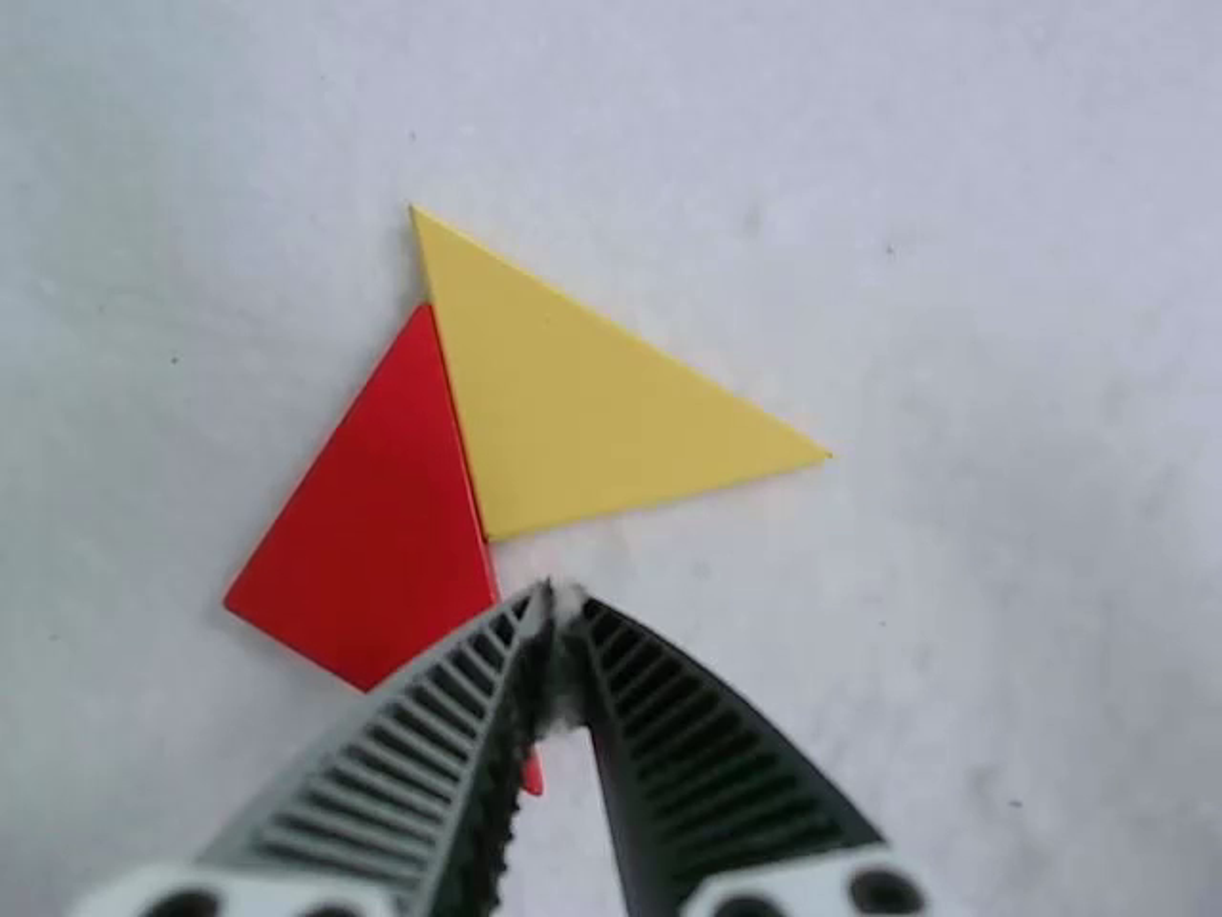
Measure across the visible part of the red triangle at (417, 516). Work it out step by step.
Real size ≈ 3.6 cm
Edge pixels: (321, 452), (489, 564)
Apparent size = √((489 - 321)² + (564 - 452)²) = 202 px
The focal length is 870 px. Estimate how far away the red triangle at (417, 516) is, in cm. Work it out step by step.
Depth = focal length · real size / apparent size = 870 · 3.6 / 202 = 15.5 cm
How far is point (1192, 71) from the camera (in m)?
0.167
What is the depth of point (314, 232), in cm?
16.5
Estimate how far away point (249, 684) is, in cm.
16.0
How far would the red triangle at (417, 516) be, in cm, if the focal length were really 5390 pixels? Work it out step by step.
Depth = focal length · real size / apparent size = 5390 · 3.6 / 202 = 96.1 cm
